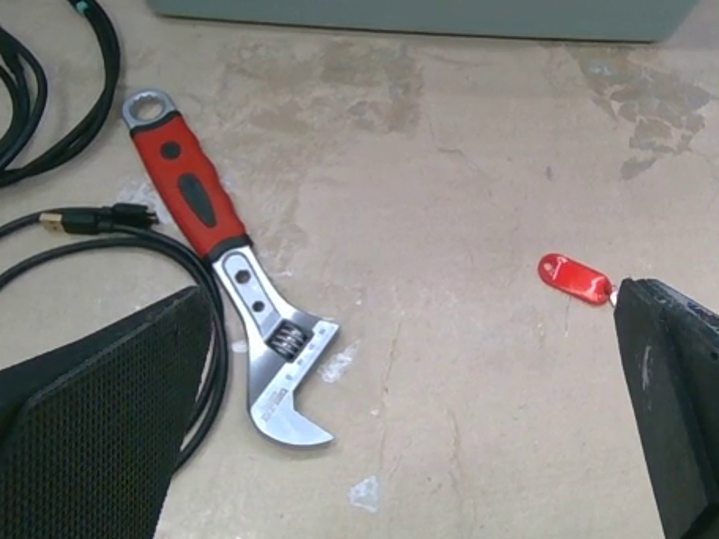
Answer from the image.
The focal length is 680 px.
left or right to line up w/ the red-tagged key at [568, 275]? right
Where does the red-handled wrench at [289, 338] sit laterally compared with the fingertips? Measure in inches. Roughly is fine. left by 3 inches
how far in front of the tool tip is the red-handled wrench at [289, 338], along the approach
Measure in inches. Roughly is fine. ~4 inches
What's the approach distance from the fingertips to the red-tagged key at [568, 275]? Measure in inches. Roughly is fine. ~6 inches
